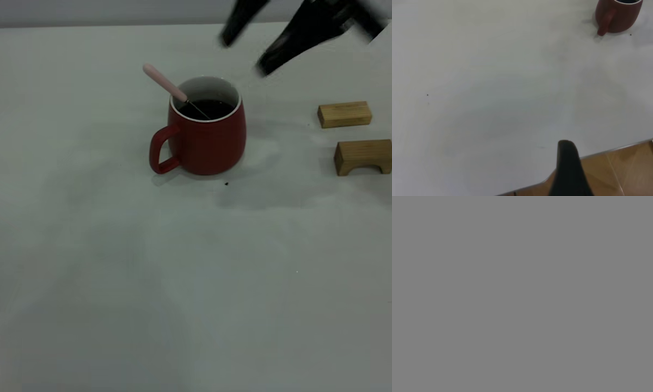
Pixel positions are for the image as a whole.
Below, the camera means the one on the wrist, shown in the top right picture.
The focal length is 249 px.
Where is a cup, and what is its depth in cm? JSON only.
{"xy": [618, 18], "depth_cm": 54.3}
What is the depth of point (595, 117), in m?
0.509
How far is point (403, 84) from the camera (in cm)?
55.1
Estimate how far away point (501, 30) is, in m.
0.611
